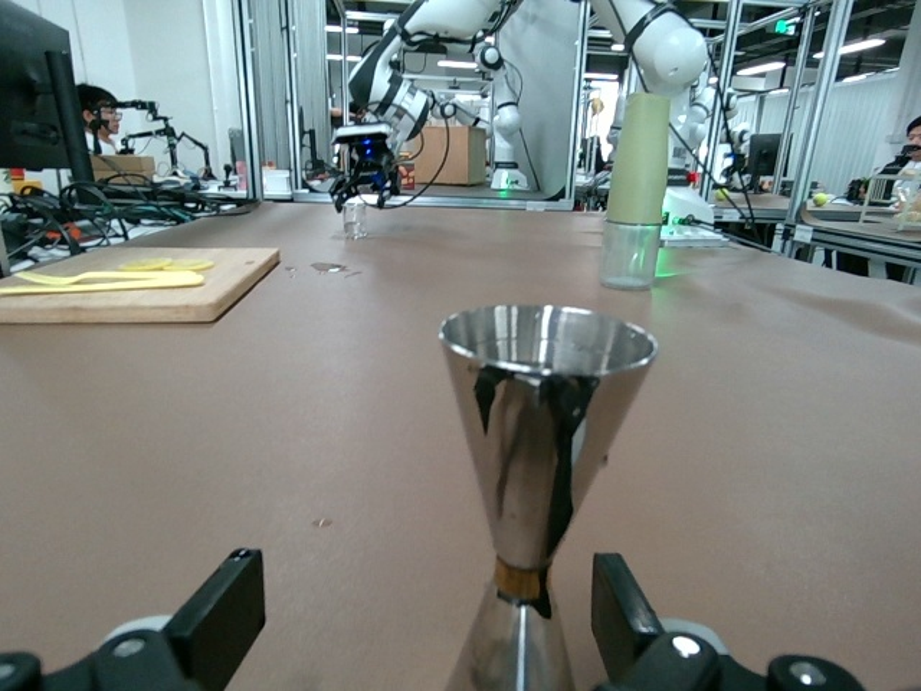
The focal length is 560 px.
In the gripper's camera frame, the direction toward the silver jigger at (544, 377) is up.
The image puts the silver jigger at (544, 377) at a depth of 0.093 metres.
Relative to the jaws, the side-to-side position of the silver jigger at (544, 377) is 0.024 metres to the right.
